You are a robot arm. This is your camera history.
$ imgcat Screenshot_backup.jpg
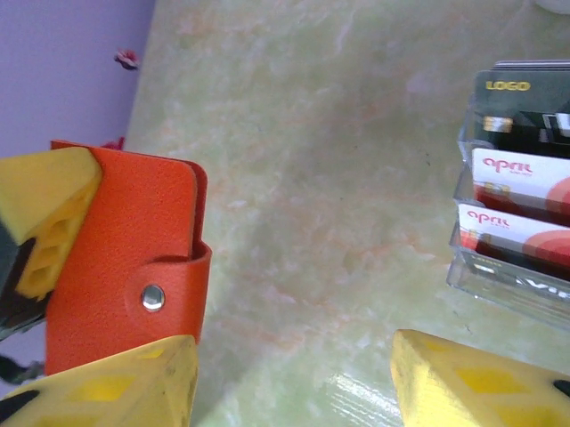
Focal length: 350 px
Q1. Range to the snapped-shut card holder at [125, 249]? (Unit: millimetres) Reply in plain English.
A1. Around 138 mm.

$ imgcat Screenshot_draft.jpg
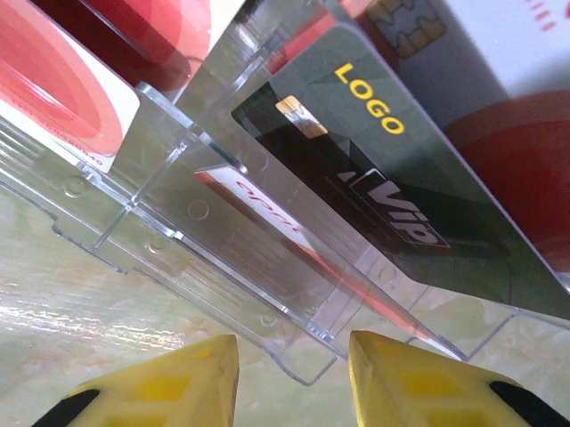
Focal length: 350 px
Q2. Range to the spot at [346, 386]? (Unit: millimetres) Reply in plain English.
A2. 188 mm or so.

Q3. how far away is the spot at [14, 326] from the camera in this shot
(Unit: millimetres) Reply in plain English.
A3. I'd estimate 134 mm.

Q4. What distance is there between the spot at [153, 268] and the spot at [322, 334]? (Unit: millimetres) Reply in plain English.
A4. I get 88 mm.

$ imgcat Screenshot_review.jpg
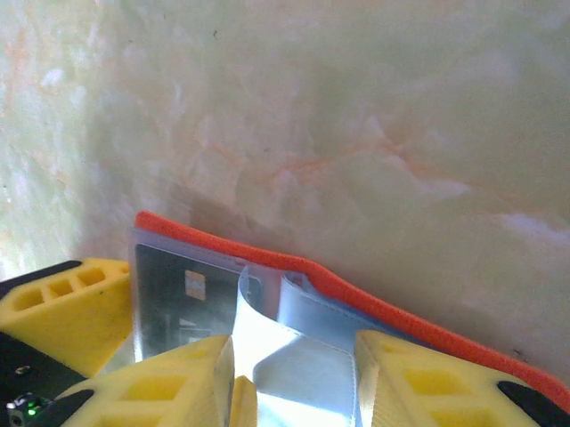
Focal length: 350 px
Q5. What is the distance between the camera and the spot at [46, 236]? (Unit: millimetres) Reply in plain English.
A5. Estimated at 251 mm.

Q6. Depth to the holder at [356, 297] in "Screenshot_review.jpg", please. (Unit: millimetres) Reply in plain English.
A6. Approximately 102 mm.

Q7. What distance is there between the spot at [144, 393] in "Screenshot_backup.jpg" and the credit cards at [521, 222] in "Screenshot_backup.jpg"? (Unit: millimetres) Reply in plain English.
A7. Roughly 177 mm in a straight line.

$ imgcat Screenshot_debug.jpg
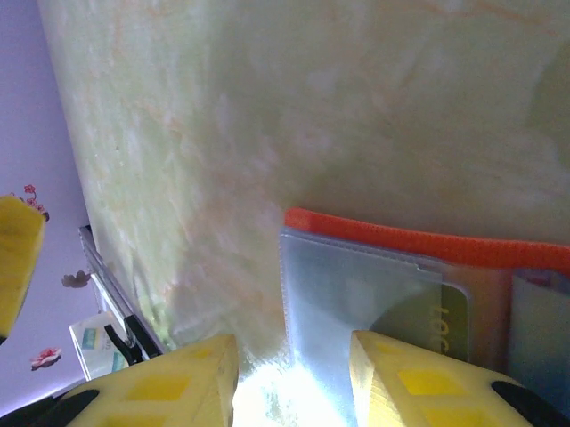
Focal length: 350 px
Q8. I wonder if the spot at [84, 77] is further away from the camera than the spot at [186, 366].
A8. Yes.

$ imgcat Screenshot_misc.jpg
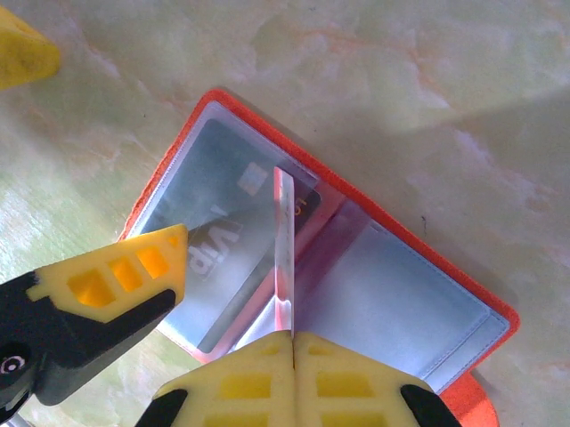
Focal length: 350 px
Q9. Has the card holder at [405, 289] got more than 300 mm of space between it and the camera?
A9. No.

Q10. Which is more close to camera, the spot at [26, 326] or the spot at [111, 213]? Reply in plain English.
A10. The spot at [26, 326], by the look of it.

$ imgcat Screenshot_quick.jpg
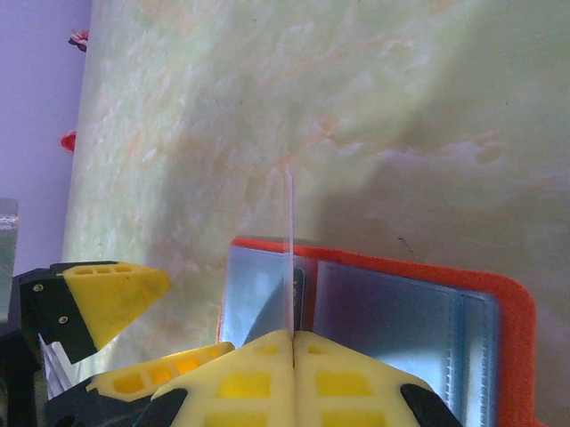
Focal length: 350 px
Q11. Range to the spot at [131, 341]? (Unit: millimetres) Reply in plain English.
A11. It's about 290 mm away.

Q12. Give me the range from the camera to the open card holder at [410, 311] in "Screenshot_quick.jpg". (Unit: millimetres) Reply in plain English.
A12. Roughly 109 mm.

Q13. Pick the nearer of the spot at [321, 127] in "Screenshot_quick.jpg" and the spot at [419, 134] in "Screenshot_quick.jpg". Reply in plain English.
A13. That would be the spot at [419, 134] in "Screenshot_quick.jpg".

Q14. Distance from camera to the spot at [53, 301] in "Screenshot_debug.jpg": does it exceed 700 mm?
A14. No.

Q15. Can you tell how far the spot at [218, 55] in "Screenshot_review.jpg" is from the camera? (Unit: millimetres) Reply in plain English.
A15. Maybe 118 mm.

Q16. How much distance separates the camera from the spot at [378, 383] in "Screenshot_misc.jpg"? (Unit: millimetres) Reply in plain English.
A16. It's roughly 65 mm from the lens.

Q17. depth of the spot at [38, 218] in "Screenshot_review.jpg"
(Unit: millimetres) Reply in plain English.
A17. It's roughly 253 mm from the lens.

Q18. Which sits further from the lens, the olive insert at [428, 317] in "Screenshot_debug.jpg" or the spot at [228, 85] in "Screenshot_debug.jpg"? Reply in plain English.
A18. It would be the spot at [228, 85] in "Screenshot_debug.jpg".

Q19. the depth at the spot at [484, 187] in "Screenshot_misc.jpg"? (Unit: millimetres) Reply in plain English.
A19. I'd estimate 125 mm.

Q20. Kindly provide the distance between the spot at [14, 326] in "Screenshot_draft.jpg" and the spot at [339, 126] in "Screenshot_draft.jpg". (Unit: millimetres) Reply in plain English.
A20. Around 148 mm, point to point.

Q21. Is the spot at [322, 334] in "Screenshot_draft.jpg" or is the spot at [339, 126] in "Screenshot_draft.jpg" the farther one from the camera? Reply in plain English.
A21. The spot at [322, 334] in "Screenshot_draft.jpg" is deeper.

